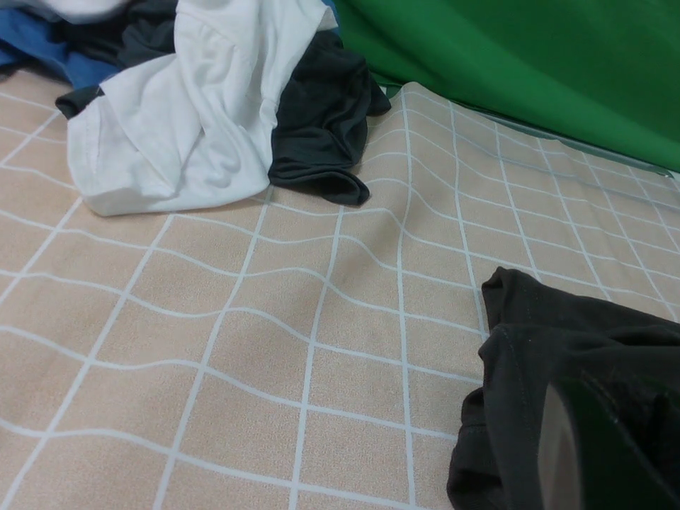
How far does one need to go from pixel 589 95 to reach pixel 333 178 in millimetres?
339

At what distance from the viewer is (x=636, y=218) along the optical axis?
1.742 feet

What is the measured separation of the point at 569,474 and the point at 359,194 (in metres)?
0.32

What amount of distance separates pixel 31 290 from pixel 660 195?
526 millimetres

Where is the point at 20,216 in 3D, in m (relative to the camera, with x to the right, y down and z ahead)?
(-0.159, -0.019, 0.325)

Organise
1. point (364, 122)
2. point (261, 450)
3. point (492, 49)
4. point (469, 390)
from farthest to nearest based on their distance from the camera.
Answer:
point (492, 49) → point (364, 122) → point (469, 390) → point (261, 450)

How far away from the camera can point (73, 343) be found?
0.27 metres

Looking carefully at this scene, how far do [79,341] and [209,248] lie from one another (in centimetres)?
9.1

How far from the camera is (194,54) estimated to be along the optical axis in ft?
1.38

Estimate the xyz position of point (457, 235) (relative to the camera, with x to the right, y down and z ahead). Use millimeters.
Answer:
(79, -13, 430)

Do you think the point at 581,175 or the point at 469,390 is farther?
the point at 581,175

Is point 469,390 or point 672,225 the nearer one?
point 469,390

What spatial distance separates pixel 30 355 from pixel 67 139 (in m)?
0.16

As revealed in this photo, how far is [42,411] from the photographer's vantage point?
241mm

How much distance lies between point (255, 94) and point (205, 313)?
7.31 inches

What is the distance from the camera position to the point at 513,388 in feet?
0.90

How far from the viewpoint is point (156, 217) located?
0.36m

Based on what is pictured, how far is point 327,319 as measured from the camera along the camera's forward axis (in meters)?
0.33

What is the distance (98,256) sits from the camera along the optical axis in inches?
12.47

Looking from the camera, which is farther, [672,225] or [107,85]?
[672,225]

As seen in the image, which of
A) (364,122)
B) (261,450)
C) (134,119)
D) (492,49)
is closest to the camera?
(261,450)

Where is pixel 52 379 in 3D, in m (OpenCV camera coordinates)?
(-0.112, 0.049, 0.254)

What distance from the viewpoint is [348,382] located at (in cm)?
29.5
